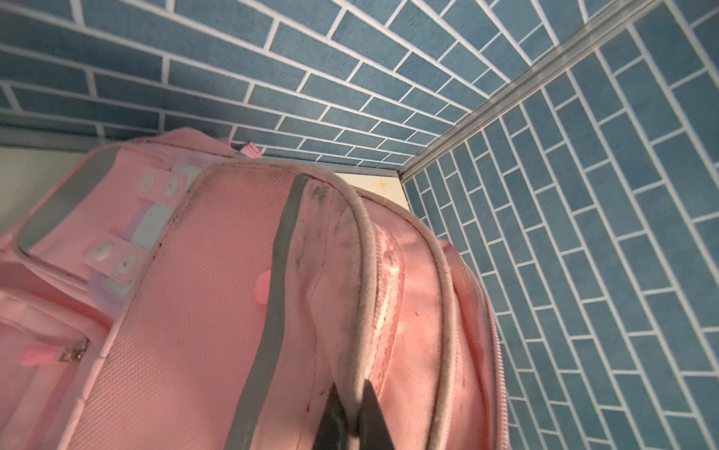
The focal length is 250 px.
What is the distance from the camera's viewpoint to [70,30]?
22.4cm

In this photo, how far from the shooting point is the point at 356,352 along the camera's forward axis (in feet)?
0.251

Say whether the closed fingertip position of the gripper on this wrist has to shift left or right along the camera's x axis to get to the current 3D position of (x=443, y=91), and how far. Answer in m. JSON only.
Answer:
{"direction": "right", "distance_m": 0.173}

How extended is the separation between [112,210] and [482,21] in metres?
0.481

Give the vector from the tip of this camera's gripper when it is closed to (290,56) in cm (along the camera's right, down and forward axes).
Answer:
(-7.3, -26.6, 21.5)

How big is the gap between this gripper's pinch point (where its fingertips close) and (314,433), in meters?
0.019

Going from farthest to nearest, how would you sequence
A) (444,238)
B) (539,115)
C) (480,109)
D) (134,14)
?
(444,238), (480,109), (539,115), (134,14)

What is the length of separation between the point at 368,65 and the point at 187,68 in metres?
0.228

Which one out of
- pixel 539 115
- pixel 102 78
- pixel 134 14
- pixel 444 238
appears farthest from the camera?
pixel 444 238

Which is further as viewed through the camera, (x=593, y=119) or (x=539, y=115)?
(x=539, y=115)

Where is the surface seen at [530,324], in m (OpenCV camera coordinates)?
(0.405, 0.166, 0.562)

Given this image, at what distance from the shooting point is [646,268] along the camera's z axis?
0.426 metres

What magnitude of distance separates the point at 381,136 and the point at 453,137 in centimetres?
20.2

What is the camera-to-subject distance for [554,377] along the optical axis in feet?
1.781

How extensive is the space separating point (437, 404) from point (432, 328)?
2.5cm

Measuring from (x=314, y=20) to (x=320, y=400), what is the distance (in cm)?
34.1

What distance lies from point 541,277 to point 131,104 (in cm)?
74.8

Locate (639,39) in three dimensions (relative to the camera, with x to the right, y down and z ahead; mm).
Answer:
(463, -308, 407)

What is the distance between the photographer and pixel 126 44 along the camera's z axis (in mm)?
246

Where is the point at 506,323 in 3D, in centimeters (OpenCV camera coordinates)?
(37.3, 17.5, 59.9)

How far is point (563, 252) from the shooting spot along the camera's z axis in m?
0.506

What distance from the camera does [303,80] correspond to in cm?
34.6

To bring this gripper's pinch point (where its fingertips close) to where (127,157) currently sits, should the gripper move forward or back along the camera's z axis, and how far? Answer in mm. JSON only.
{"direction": "forward", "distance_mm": 115}

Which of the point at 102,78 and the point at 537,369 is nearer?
the point at 102,78

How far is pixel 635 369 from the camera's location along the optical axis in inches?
17.74

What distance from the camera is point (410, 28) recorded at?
324 mm

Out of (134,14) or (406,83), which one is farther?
(406,83)
